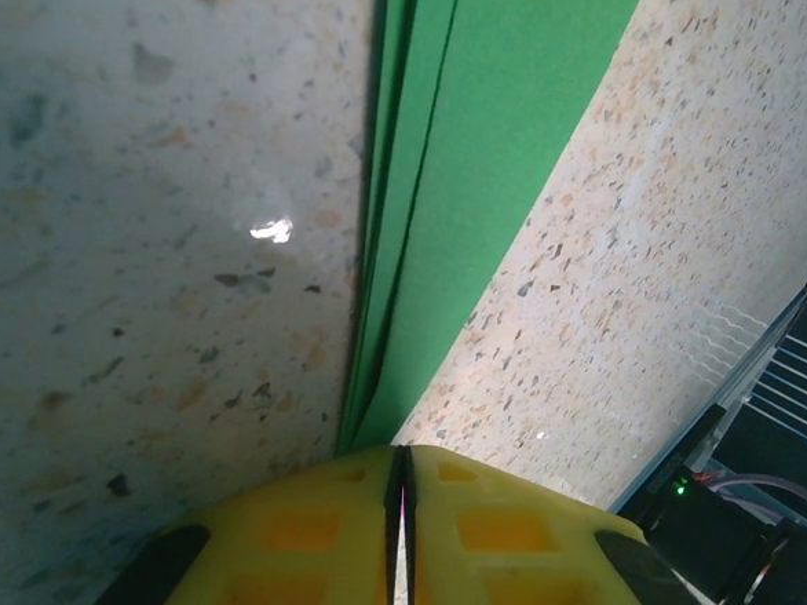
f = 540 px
- How far laterally do the gripper fingers have to travel to be aligned with the thin bright green paper sheet @ (537,13), in inches? Number only. Count right as positive.
= 0.6
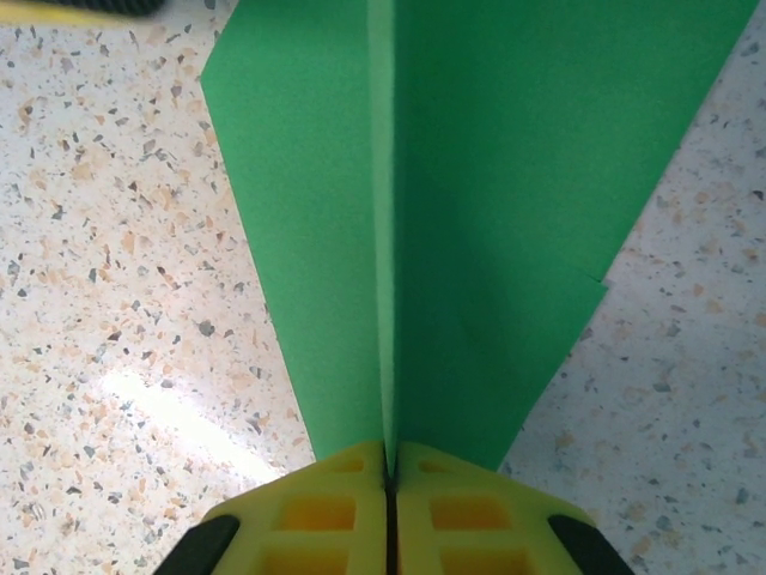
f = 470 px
- How far laterally do the gripper fingers have to travel to be aligned with the green sheet @ (445,167), in inches? Number only. Use signs: + is right.
= 0.4
